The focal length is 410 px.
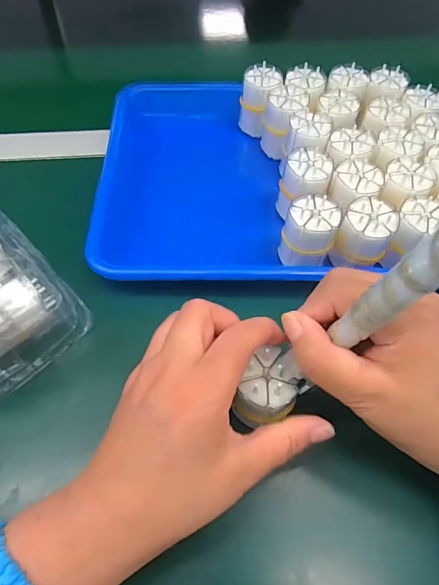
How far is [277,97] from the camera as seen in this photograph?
0.379 meters

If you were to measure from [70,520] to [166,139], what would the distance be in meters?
0.362

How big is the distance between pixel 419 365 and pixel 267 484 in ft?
0.461

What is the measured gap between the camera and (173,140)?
0.439m

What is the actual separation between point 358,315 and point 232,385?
0.072 meters

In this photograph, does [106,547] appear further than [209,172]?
No

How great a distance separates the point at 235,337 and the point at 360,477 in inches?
5.46

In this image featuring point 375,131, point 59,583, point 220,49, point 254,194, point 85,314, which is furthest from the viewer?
point 220,49

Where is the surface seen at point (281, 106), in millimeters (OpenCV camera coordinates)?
(56, -169, 375)

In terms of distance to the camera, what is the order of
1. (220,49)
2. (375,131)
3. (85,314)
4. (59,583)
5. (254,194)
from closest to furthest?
1. (59,583)
2. (85,314)
3. (375,131)
4. (254,194)
5. (220,49)

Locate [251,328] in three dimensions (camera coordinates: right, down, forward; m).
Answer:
(0.018, 0.020, 0.231)

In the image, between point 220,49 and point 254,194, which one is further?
point 220,49

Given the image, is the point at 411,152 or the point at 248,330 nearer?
the point at 248,330

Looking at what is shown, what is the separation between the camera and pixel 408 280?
0.526 ft

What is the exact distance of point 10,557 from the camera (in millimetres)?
188

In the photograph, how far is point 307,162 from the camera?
33.4 centimetres

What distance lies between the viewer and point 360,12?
143.1 centimetres

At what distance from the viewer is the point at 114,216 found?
13.86 inches

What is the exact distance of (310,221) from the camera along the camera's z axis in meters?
0.300

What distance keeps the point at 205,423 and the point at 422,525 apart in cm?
16.5

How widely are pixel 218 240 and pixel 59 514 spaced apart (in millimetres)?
242

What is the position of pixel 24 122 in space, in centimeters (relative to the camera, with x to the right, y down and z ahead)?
(-60.6, -52.8, 127.7)

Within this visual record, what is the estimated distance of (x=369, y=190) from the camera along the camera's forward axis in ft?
1.048
